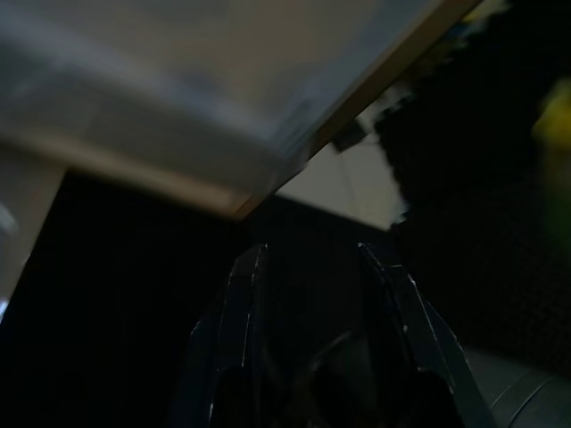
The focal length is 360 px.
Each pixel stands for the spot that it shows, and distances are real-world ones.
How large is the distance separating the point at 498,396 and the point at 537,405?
21 millimetres

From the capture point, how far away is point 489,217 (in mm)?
866

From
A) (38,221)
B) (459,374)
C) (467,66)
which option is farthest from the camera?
(467,66)

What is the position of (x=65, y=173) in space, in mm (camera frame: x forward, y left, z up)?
(572, 361, 70)

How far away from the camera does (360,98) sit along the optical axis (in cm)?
34.9

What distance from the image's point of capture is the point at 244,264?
0.095 m

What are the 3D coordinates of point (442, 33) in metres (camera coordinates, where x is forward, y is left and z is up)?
(0.293, -0.129, 0.153)

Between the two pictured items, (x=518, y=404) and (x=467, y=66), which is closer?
(x=518, y=404)

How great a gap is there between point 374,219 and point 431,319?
907mm

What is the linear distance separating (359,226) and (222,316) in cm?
87.9

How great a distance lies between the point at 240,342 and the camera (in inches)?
2.77

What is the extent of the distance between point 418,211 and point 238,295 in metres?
0.941

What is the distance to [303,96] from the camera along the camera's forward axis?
1.190ft

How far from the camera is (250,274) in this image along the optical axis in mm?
90

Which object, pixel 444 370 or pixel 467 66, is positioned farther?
pixel 467 66

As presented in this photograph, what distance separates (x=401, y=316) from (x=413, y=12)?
29.6cm

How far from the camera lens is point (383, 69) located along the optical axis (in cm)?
32.4

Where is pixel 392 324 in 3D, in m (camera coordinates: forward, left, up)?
(0.076, -0.023, -0.023)

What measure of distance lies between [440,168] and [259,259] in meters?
0.941

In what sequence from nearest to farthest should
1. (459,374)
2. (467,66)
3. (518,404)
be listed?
(459,374) < (518,404) < (467,66)

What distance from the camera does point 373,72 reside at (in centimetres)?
32.8

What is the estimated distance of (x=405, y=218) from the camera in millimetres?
970

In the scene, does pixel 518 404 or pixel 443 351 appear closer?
pixel 443 351
